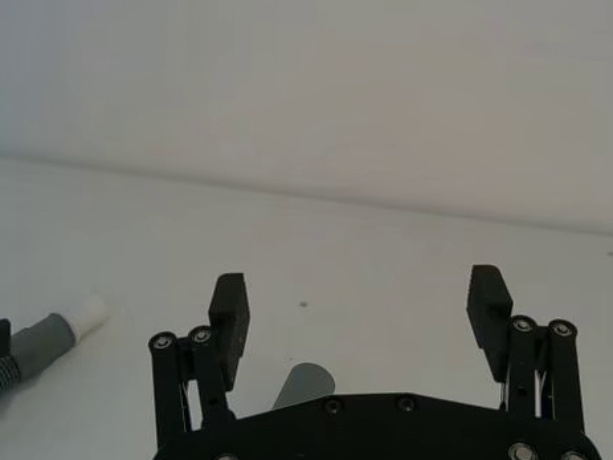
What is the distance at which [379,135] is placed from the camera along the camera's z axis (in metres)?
0.456

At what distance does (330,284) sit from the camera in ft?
1.245

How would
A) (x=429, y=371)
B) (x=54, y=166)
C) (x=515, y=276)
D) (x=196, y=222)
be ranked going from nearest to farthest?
(x=429, y=371) → (x=515, y=276) → (x=196, y=222) → (x=54, y=166)

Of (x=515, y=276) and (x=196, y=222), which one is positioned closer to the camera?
(x=515, y=276)

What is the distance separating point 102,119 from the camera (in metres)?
0.567

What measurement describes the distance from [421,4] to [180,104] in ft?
0.837

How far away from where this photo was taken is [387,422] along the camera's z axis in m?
0.111

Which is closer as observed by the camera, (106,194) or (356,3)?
(356,3)

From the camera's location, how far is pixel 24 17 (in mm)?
532

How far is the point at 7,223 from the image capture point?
0.498 metres

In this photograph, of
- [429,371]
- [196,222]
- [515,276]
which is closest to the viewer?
[429,371]

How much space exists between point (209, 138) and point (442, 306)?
11.88 inches

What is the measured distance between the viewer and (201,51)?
0.478 meters

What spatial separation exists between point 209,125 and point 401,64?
205 mm

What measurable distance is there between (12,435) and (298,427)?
0.234 m

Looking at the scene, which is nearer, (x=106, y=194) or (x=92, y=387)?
(x=92, y=387)

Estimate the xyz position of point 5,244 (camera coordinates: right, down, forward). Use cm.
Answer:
(-26.0, 1.2, 46.6)

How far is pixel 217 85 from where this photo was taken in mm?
492

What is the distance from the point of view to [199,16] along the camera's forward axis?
0.461 m

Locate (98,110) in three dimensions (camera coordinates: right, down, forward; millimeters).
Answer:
(-220, -127, 563)

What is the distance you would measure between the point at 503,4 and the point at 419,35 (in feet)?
0.214

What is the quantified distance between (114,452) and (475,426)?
212 millimetres

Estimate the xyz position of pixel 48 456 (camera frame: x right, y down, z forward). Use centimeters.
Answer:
(-12.6, 11.1, 26.4)
